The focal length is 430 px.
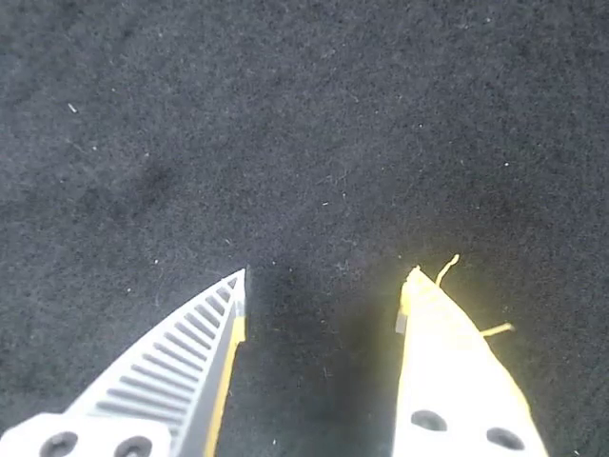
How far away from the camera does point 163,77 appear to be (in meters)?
0.133

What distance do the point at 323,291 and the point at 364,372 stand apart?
32 mm

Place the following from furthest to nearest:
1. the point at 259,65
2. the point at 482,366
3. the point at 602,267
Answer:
1. the point at 602,267
2. the point at 259,65
3. the point at 482,366

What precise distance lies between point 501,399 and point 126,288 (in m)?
0.108

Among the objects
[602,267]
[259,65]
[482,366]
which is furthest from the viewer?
[602,267]

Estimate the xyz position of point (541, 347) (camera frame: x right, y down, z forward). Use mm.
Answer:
(89, 45, 156)

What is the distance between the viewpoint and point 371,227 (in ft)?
0.472

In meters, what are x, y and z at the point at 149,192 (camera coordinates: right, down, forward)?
(-0.045, -0.009, 0.135)

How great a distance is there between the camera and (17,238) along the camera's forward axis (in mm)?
132

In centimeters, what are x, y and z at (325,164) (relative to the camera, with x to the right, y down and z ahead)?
(1.1, -1.9, 14.0)

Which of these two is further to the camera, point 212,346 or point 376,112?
point 376,112

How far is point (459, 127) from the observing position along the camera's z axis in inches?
5.68

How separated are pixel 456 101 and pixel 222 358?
0.109 metres

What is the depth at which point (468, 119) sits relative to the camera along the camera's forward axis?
0.144 metres

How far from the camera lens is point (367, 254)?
0.145 metres

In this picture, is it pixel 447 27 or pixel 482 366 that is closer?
pixel 482 366

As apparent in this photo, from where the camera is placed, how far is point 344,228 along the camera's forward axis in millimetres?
143

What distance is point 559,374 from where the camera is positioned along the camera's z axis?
158 mm

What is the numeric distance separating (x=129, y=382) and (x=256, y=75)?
95 mm

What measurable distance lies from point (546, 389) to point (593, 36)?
0.412 ft

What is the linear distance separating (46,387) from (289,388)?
0.254ft

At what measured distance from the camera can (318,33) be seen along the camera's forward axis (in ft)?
0.446

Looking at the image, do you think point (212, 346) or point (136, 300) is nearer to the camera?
point (212, 346)
